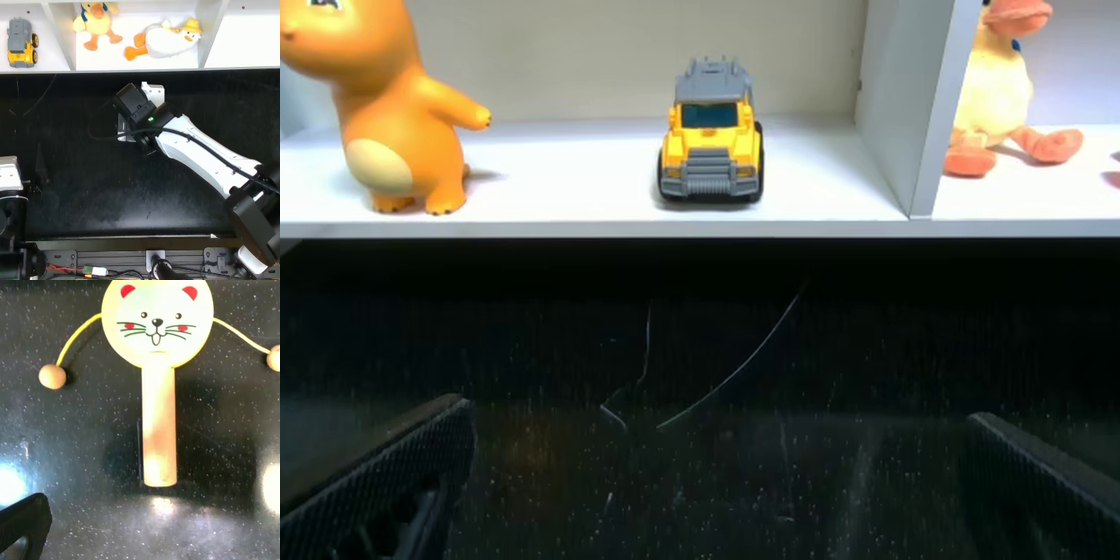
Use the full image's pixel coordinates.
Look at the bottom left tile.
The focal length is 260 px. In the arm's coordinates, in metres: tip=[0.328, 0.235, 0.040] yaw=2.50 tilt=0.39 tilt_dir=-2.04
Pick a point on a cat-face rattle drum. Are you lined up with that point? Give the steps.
Cat-face rattle drum: at (158, 397)
Spot straight below the gripper: (176, 475)
Gap right in the image ~ -0.006 m
Gap up in the image ~ 0.040 m
Image right, in the arm's axes = (cos(yaw), sin(yaw)) = (cos(2.50), sin(2.50)) = (-0.801, 0.598)
Image up, in the arm's axes = (-sin(yaw), cos(yaw)) = (-0.598, -0.801)
Move = gap right * image right + gap up * image up = -0.006 * (-0.801, 0.598) + 0.040 * (-0.598, -0.801) = (-0.019, -0.036) m
New position = tip + move = (0.328, 0.235) + (-0.019, -0.036) = (0.309, 0.199) m
Distance to move = sqrt((-0.019)**2 + (-0.036)**2) = 0.041 m
Lined up (within 0.02 m)? 0.041 >= 0.02, so no
